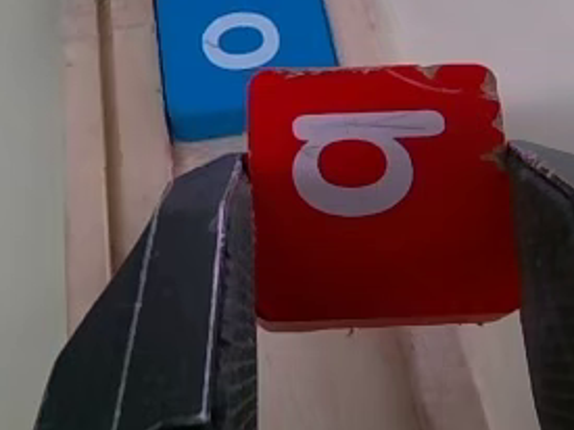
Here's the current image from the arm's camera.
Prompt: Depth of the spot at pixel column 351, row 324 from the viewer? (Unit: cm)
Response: Approx. 9.9 cm

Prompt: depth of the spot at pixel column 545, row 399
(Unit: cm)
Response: Approx. 8.6 cm

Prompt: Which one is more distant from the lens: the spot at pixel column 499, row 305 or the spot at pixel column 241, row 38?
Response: The spot at pixel column 241, row 38

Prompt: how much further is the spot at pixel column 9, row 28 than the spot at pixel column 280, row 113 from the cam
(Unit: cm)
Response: Approx. 6.7 cm

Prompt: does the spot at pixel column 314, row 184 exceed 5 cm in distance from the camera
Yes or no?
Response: Yes

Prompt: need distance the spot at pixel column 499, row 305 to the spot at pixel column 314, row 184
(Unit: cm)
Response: Approx. 2.5 cm

